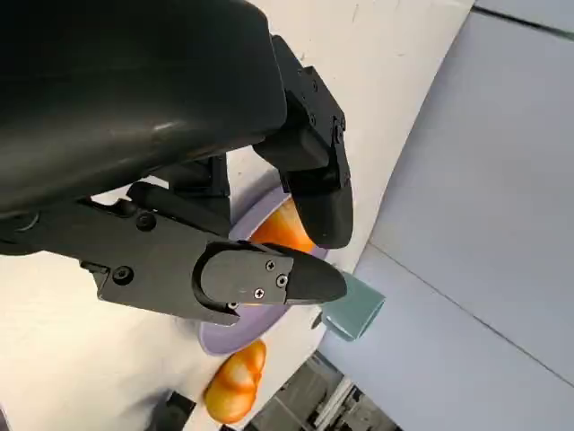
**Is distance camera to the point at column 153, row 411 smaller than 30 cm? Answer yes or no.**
No.

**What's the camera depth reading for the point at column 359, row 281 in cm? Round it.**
About 55 cm.

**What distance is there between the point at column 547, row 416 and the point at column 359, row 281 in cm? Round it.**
About 36 cm.

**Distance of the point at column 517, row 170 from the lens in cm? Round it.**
About 46 cm.

